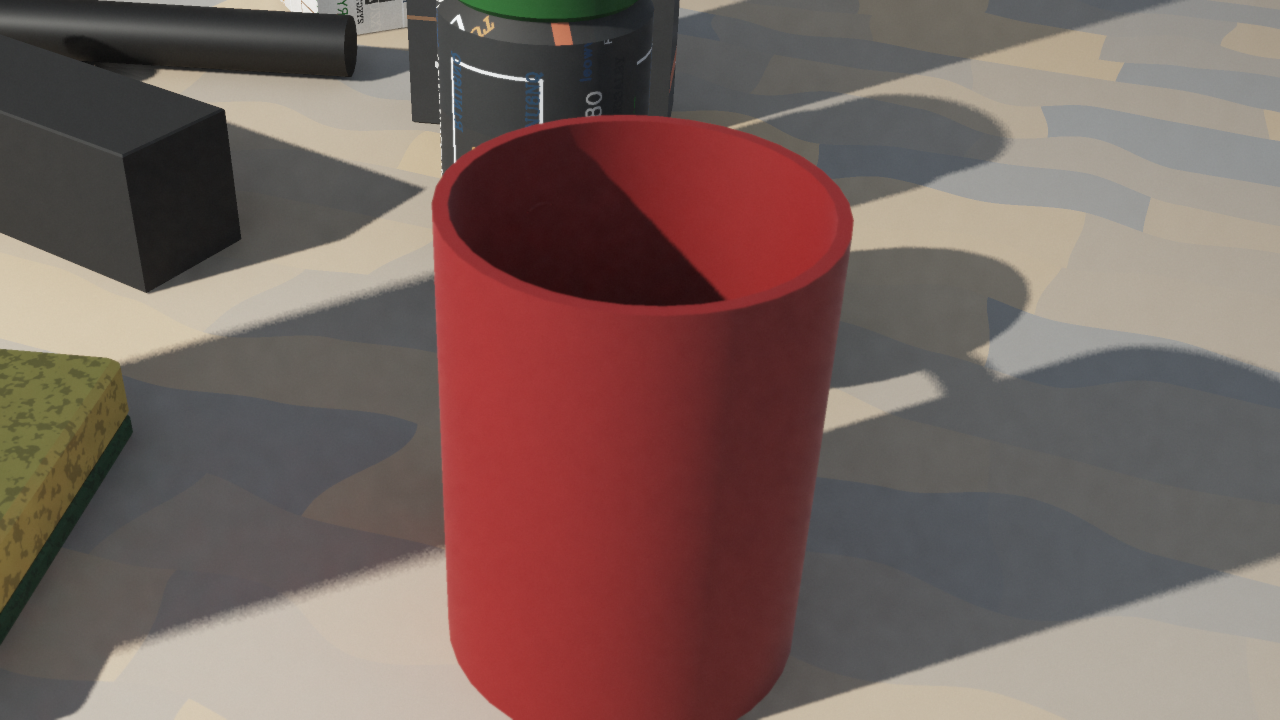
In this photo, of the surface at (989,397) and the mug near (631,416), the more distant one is the surface at (989,397).
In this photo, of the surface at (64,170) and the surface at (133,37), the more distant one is the surface at (133,37).
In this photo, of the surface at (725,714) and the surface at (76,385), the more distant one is the surface at (76,385).
